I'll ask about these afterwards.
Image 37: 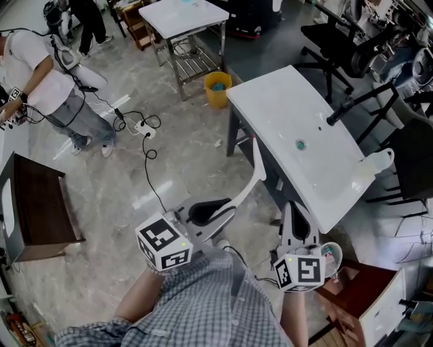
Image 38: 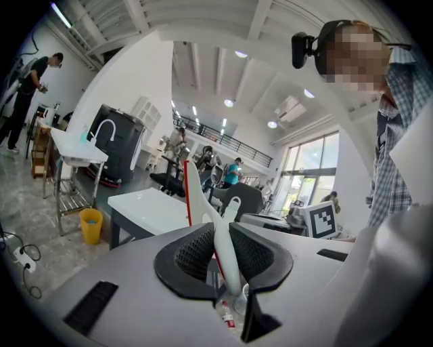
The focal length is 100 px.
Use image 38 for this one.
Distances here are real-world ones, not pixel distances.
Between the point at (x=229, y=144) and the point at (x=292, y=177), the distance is 4.2 m.
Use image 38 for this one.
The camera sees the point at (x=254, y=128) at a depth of 6.3 m.
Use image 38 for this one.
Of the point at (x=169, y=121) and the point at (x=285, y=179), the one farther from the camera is the point at (x=285, y=179).
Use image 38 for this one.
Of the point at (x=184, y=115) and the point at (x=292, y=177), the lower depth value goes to the point at (x=292, y=177).
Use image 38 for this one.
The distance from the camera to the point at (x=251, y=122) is 6.3 m.
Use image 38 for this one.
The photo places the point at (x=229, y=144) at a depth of 6.5 m.
